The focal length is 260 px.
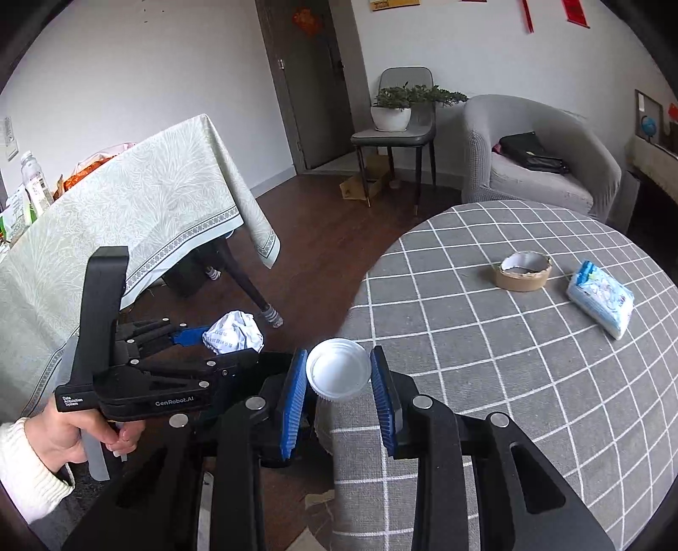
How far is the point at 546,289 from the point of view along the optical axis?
17.8 centimetres

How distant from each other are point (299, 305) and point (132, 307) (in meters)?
1.101

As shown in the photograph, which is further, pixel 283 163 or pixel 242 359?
pixel 283 163

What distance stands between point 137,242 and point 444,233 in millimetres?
544

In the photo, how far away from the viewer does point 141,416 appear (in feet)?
0.385

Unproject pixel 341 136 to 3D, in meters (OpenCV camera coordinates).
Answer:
(0.034, -1.575, 2.432)

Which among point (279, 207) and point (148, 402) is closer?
point (148, 402)

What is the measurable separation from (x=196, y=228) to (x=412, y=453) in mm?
589

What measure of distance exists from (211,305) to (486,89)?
182.8 centimetres

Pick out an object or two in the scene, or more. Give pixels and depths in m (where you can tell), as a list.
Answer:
- grey armchair (538, 157): 0.770 m
- white knitted sleeve (31, 472)
- small white plastic cup (338, 375): 0.117 m
- pale green patterned cloth (140, 212): 0.395 m

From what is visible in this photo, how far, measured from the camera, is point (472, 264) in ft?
0.721

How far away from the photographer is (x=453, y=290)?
20.1 centimetres

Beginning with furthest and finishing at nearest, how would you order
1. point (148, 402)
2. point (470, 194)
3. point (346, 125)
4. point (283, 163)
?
point (346, 125)
point (283, 163)
point (470, 194)
point (148, 402)

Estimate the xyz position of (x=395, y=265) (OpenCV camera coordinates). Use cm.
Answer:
(5.3, -1.8, 23.5)

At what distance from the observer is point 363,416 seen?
0.140m

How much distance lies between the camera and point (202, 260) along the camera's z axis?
1.125 m

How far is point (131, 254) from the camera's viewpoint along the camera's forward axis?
40.4 centimetres

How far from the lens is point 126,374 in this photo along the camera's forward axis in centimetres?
12.7
